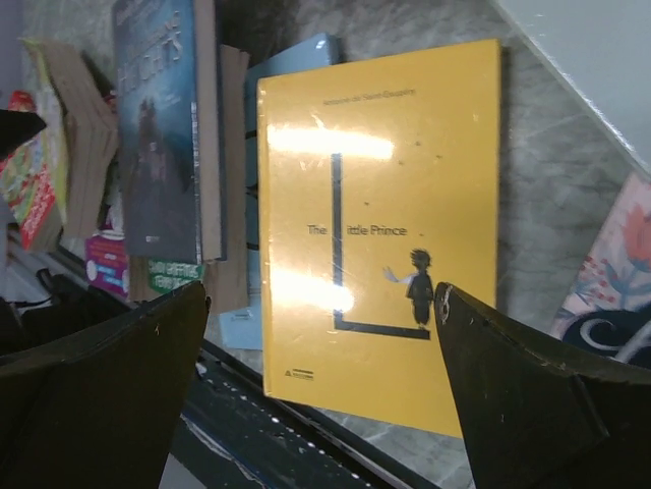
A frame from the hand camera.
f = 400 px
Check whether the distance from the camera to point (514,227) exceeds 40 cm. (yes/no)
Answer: no
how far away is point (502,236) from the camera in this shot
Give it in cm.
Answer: about 21.8 cm
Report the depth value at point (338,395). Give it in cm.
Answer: about 25.3 cm
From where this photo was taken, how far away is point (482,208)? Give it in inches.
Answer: about 8.2 in
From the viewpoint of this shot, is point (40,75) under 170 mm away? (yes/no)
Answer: no
